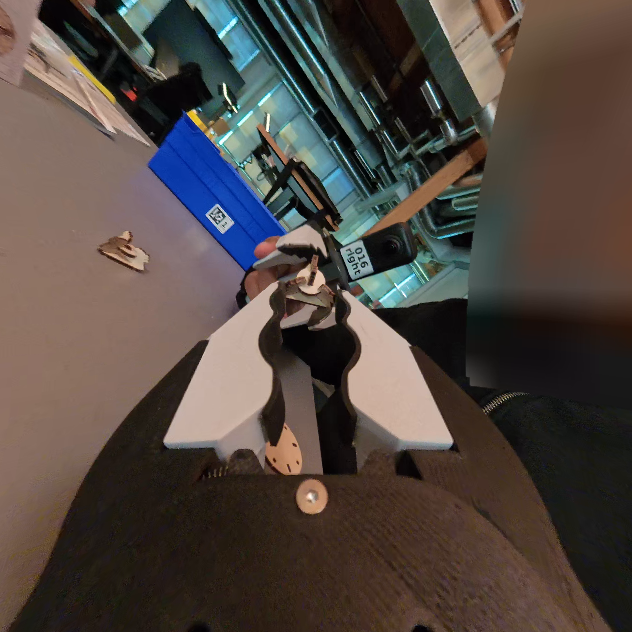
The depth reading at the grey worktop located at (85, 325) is 0.141 m.
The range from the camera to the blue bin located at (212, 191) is 0.442 m.
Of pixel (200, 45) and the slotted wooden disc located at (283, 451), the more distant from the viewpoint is pixel (200, 45).
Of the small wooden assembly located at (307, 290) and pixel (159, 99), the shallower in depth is the small wooden assembly located at (307, 290).
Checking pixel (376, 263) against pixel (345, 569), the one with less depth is pixel (345, 569).
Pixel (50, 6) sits 1.553 m from the camera.
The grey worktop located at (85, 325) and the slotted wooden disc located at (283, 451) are 0.156 m apart.
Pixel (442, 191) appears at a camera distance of 3.092 m.
